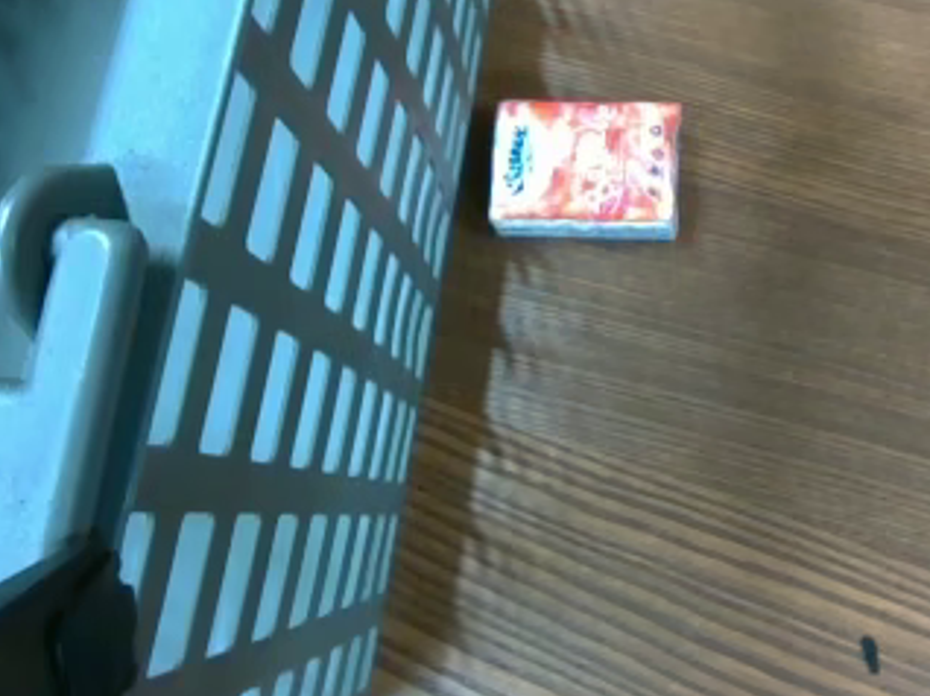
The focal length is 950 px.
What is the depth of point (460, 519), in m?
0.36
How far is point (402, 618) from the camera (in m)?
0.36
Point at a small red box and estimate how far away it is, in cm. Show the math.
Position in the image: (583, 150)
Edge pixels: (492, 171), (677, 171)
Size in the image = 677 - 492 = 185 px
Real size ≈ 7.2 cm
Distance from the camera = focal length × real size / size in the image = 950 × 7.2 / 185 = 37.0 cm
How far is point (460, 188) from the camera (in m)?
0.41
